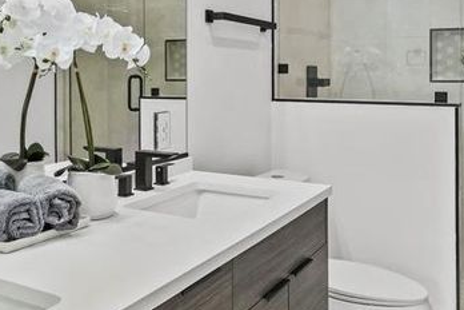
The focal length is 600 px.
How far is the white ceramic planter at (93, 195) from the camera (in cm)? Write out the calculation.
Opposite edges: (67, 182), (118, 182)
Real size ≈ 12.1 cm
Size in the image = 118 - 67 = 51 px
Depth = focal length * real size / size in the image = 600 * 12.1 / 51 = 142.4 cm
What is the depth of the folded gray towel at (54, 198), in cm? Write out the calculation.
Opposite edges: (32, 174), (72, 228)
Real size ≈ 14.4 cm
Size in the image = sqrt((72 - 32)^2 + (228 - 174)^2) = 67 px
Depth = focal length * real size / size in the image = 600 * 14.4 / 67 = 129.0 cm
